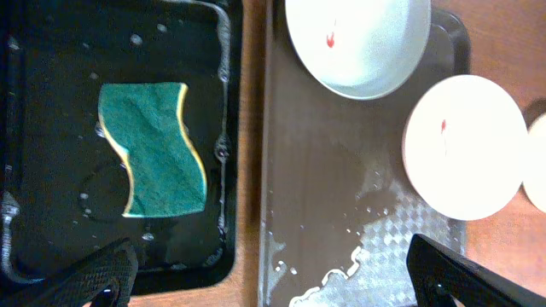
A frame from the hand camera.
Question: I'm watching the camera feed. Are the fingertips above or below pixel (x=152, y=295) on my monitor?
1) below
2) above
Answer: 2

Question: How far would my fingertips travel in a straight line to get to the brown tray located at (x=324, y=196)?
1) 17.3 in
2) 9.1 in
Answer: 2

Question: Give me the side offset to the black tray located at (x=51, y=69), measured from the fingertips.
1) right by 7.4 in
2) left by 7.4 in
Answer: 2

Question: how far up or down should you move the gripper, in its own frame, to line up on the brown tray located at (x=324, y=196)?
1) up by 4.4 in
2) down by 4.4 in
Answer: 2

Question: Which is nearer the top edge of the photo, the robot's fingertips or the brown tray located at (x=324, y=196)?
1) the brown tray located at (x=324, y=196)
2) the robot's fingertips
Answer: 1

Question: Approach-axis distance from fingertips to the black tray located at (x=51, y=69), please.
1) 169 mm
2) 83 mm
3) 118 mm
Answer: 1

